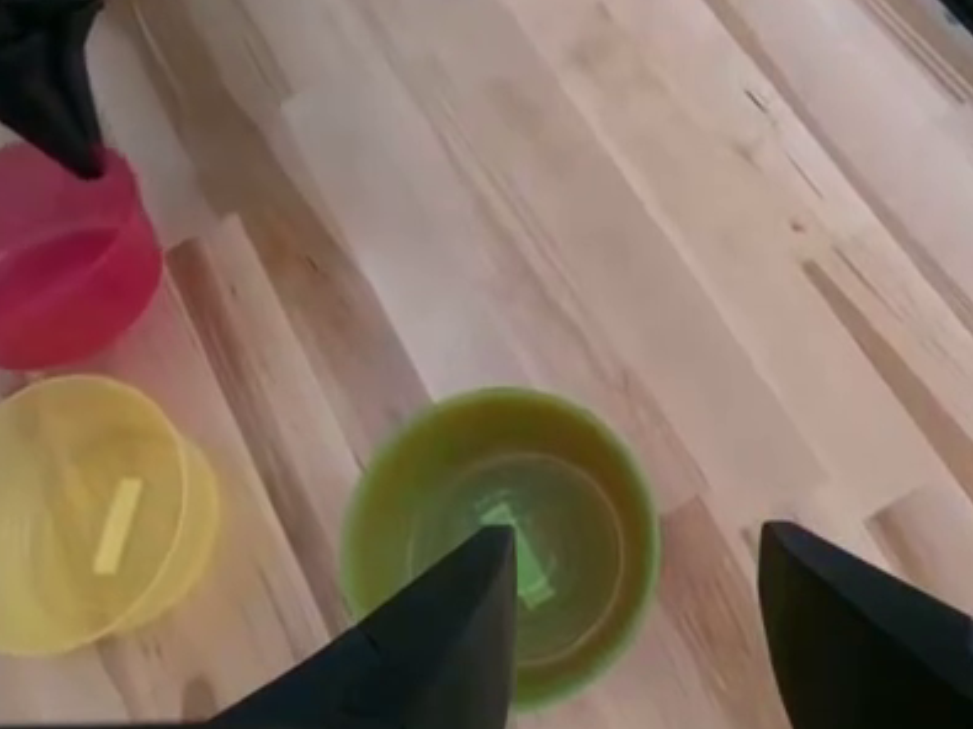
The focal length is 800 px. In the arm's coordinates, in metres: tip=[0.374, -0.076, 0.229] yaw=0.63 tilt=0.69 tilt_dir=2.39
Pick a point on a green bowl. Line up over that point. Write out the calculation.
Green bowl: at (503, 456)
Where the gripper would land: (679, 642)
Offset right in the picture ≈ -0.075 m
Offset up in the picture ≈ 0.079 m
Picture right, in the arm's axes = (cos(yaw), sin(yaw)) = (cos(0.63), sin(0.63)) = (0.808, 0.589)
Picture up, in the arm's axes = (-sin(yaw), cos(yaw)) = (-0.589, 0.808)
Move = offset right · picture right + offset up · picture up = -0.075 · (0.808, 0.589) + 0.079 · (-0.589, 0.808) = (-0.107, 0.020) m
Goal = tip + move = (0.374, -0.076) + (-0.107, 0.020) = (0.267, -0.056) m
Length of the move = √((-0.107)² + 0.020²) = 0.109 m
Lined up already (within 0.02 m)? 0.109 ≥ 0.02, so no
